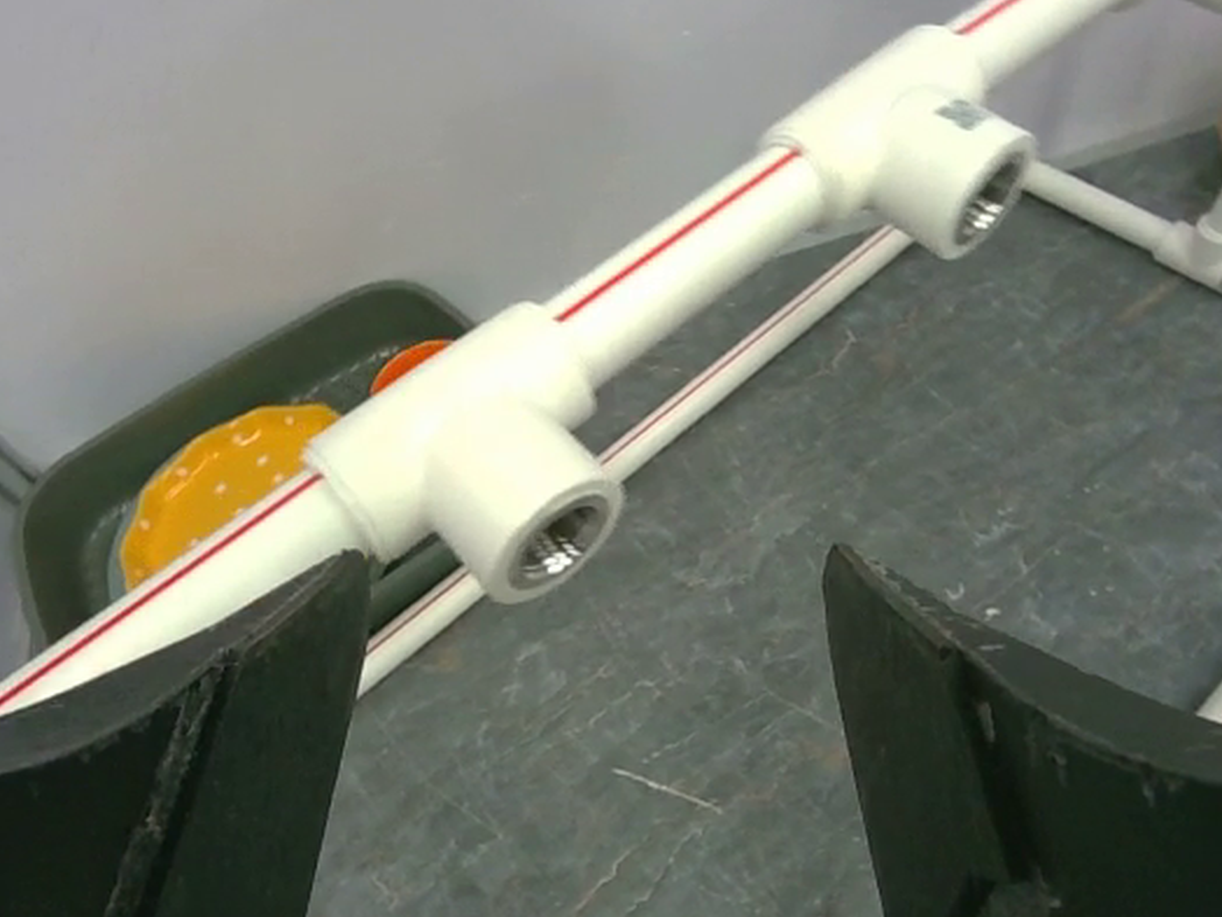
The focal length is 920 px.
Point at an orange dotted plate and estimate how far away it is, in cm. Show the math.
Location: (232, 465)
Endpoints: (120, 544), (318, 404)
Apparent span = √((318 - 120)² + (544 - 404)²) = 242 px
Physical span ≈ 16.9 cm
Distance from the camera = focal length · physical span / apparent span = 920 · 16.9 / 242 = 64.2 cm
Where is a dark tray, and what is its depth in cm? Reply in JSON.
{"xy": [325, 358], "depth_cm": 72.8}
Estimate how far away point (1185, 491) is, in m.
0.598
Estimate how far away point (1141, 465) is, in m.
0.612
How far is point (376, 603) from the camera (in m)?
0.578
